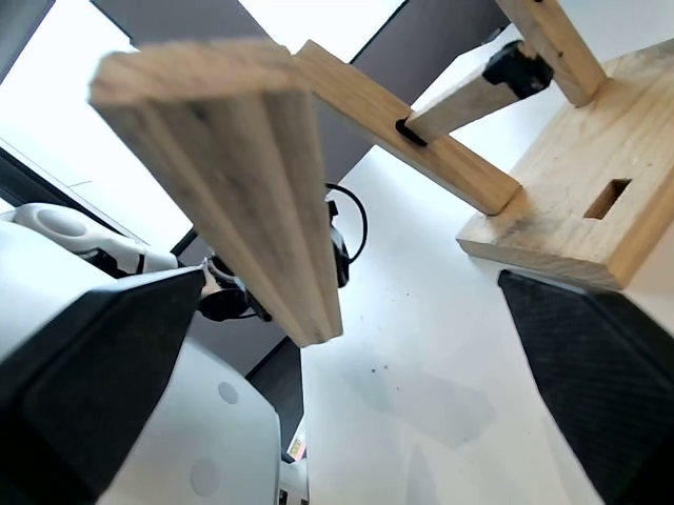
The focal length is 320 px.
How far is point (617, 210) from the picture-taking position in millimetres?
196

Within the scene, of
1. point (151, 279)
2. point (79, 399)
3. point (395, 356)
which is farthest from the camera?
point (395, 356)

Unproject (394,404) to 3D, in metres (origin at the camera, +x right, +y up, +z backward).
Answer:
(0.043, -0.110, -0.257)

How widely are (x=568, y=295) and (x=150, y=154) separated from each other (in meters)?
0.09

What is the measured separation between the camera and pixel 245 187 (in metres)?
0.08

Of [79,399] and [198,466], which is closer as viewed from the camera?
[79,399]

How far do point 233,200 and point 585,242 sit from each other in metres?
0.21

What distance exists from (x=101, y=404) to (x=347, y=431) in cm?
25.4

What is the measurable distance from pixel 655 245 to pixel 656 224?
0.041ft

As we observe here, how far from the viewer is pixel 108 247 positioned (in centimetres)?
33.2

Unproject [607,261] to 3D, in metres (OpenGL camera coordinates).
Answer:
(0.150, 0.004, -0.181)

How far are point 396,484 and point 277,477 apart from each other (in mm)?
95

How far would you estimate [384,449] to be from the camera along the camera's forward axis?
0.24 meters

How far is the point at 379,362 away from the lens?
302 mm

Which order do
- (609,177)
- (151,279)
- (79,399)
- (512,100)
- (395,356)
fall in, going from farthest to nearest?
(395,356), (609,177), (512,100), (151,279), (79,399)

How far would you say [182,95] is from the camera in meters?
0.06

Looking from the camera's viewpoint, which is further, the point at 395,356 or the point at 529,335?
the point at 395,356

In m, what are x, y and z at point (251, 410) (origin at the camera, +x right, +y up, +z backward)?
(-0.075, -0.119, -0.268)

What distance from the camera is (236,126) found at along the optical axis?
0.07 m

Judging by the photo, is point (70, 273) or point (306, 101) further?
point (70, 273)

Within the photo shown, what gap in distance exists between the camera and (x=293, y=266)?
0.12 m

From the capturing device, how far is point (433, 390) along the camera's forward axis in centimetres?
24.0

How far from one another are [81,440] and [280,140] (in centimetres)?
6.7
